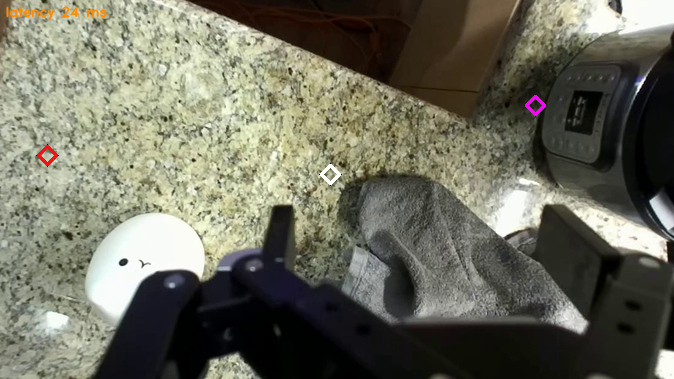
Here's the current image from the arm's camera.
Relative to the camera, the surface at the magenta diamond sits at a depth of 60 centimeters.
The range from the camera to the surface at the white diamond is 59 centimeters.
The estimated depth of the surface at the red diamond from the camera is 54 centimeters.
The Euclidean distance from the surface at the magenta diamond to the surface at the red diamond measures 62 centimeters.
